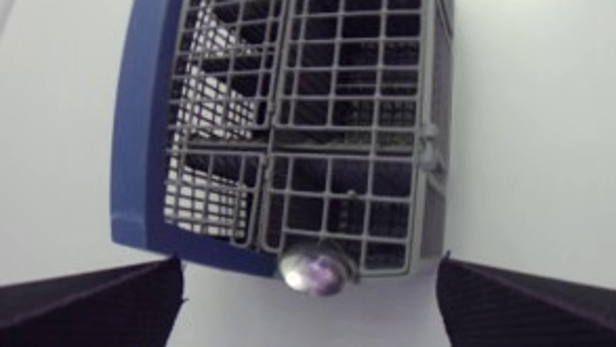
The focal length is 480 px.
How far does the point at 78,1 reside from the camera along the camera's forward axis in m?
0.499

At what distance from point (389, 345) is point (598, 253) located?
15.1cm

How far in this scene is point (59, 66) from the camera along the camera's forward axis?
489 mm

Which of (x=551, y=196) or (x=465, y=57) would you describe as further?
(x=465, y=57)

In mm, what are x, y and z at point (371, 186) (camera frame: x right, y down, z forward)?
(27, 6, 205)

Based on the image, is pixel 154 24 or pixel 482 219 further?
pixel 482 219

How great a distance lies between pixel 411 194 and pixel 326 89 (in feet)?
0.218

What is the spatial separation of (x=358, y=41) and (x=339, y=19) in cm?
1.6

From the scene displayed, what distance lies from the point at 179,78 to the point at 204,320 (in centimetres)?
20.0

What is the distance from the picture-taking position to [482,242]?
0.293 m

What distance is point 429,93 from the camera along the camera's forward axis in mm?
202

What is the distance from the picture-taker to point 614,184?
264 millimetres

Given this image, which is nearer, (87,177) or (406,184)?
(406,184)

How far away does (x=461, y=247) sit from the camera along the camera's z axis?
29.8cm

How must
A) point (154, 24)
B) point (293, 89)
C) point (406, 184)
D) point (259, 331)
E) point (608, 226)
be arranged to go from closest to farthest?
point (154, 24)
point (406, 184)
point (293, 89)
point (608, 226)
point (259, 331)

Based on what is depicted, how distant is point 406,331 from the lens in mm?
301

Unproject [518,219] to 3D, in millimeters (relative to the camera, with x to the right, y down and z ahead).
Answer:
(135, 31, 286)

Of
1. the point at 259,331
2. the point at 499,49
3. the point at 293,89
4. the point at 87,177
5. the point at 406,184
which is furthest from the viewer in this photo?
the point at 87,177

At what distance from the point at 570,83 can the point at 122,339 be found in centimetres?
30.9

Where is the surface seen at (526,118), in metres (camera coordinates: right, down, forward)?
(0.146, -0.035, 0.294)

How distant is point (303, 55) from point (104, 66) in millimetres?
315

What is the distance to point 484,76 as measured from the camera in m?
0.309

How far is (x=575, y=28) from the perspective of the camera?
28.8 cm
